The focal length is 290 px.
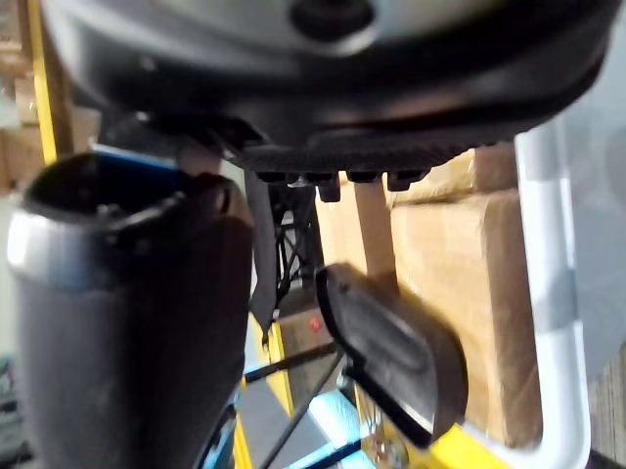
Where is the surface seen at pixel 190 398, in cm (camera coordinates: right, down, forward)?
(-2.6, 3.2, 6.1)

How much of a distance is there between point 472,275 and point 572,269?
0.226 ft

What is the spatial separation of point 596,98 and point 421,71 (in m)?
0.222

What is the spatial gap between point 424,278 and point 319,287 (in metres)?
0.222

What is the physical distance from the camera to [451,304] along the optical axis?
0.283 metres

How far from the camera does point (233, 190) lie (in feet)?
0.224

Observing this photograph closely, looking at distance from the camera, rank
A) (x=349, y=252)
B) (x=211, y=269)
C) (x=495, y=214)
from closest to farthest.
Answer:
(x=211, y=269)
(x=495, y=214)
(x=349, y=252)

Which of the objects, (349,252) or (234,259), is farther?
(349,252)

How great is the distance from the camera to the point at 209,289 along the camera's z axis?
60 mm

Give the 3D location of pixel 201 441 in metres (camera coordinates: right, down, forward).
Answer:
(-0.027, 0.046, 0.068)

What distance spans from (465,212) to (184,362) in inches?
9.71

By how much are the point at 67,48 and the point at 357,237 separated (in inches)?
15.12

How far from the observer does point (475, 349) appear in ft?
0.865

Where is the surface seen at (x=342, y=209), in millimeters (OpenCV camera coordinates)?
(34, -47, 440)

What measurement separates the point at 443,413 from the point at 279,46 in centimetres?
32.2

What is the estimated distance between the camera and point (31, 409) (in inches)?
1.81

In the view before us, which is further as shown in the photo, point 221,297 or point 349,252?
point 349,252

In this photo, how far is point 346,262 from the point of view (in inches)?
17.61

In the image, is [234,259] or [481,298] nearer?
[234,259]

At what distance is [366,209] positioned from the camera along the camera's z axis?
40.5 centimetres

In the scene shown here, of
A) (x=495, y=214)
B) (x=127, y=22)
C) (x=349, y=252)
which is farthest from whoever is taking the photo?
(x=349, y=252)

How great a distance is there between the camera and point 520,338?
23.3 cm

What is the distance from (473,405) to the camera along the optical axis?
0.278m
